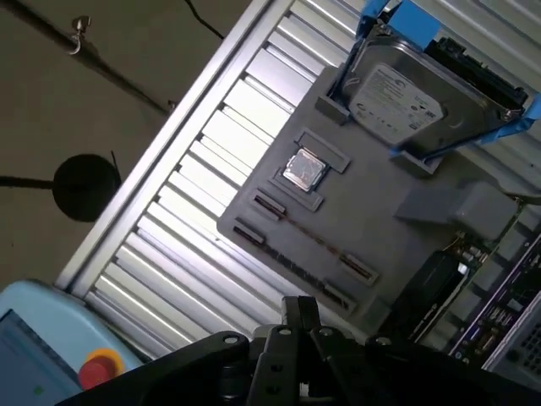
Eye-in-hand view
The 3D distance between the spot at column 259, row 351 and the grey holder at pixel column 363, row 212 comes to 25 centimeters.
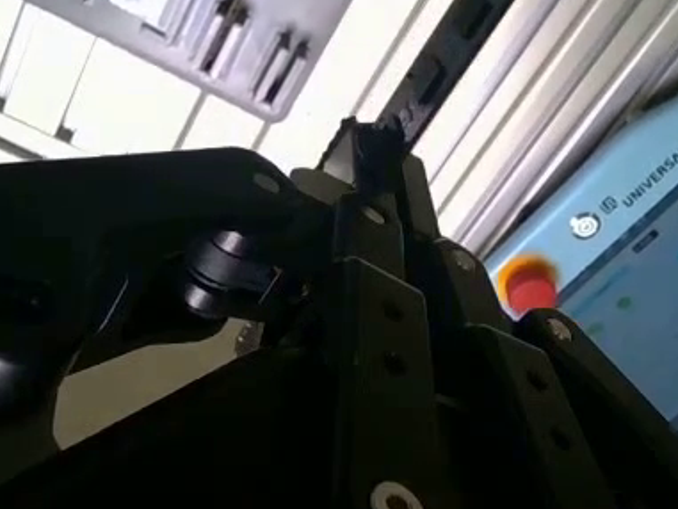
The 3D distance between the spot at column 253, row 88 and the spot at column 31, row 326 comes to 32 centimeters.
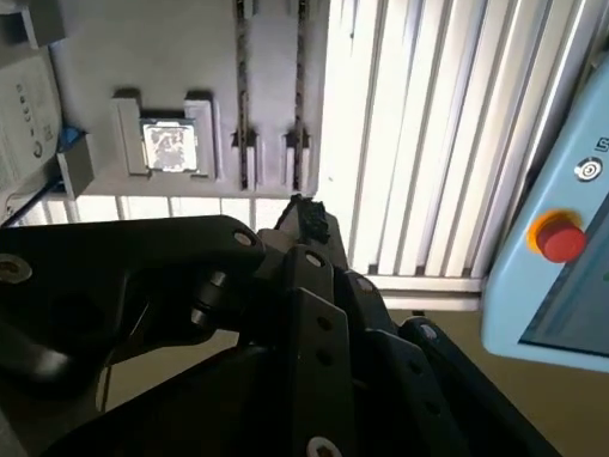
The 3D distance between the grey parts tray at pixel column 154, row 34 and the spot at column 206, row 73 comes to 4 centimeters.
